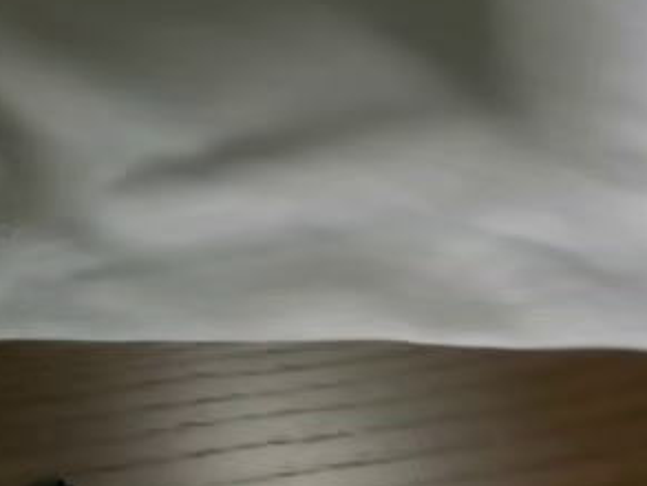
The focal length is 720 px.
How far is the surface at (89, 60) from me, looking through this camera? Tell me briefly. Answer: The surface at (89, 60) sits 136 mm from the camera.
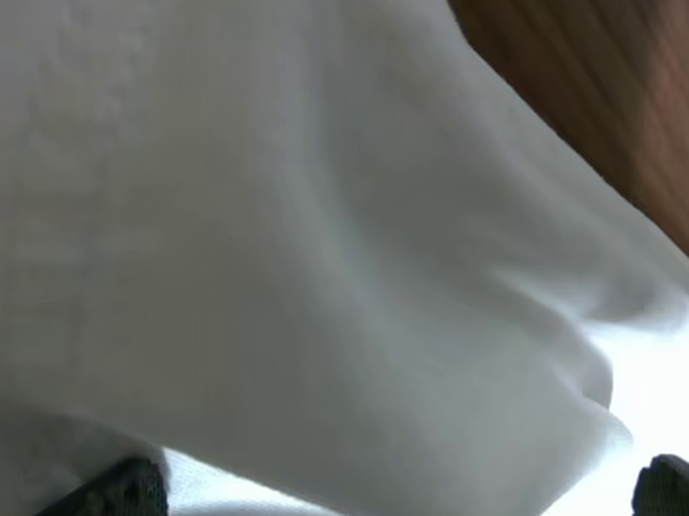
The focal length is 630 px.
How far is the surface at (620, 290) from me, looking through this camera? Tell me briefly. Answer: The surface at (620, 290) sits 137 mm from the camera.
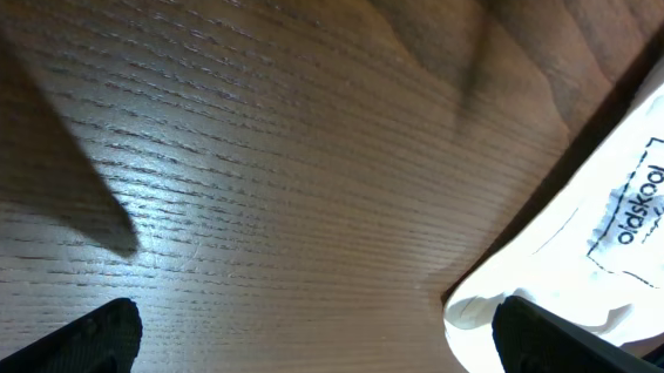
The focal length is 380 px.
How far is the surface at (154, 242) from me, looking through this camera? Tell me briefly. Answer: The surface at (154, 242) sits 102 mm from the camera.
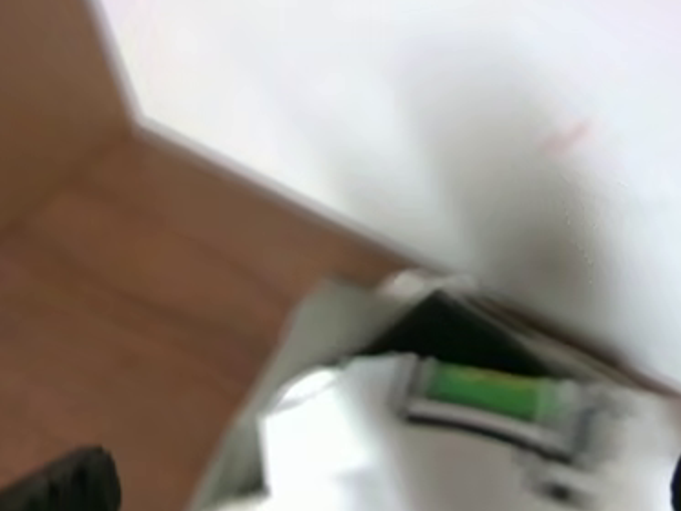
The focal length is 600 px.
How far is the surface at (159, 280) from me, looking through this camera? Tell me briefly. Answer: The surface at (159, 280) sits 478 mm from the camera.
